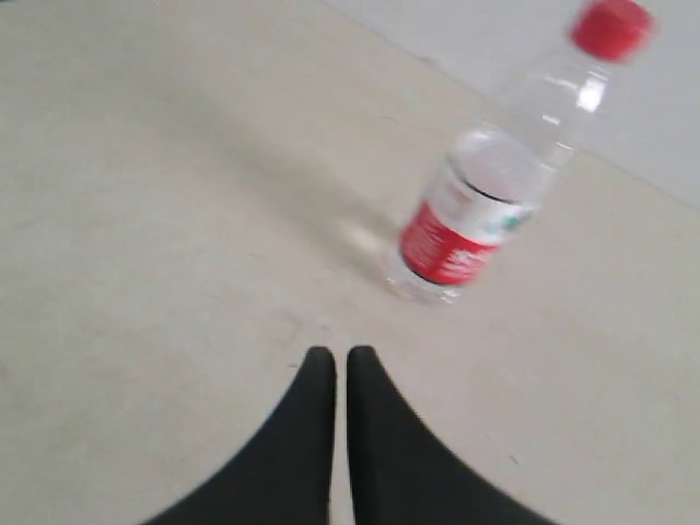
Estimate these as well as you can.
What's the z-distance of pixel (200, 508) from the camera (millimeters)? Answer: 62 millimeters.
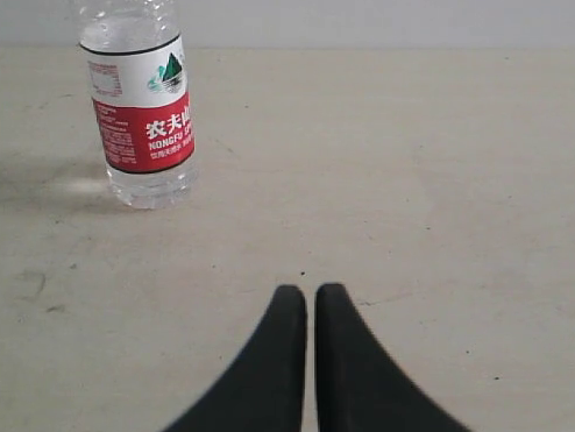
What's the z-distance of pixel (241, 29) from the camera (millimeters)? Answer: 647 millimeters.
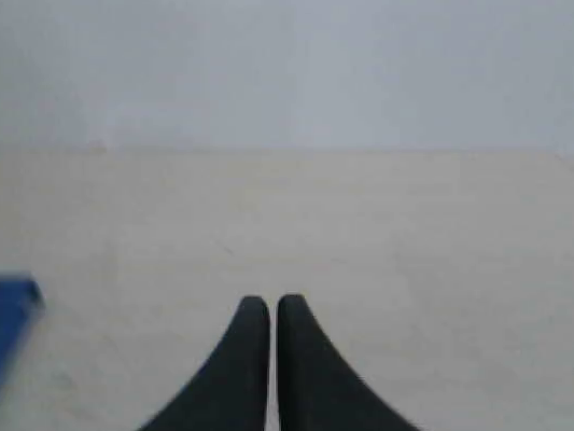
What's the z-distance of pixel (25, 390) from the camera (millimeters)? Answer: 361 millimeters.
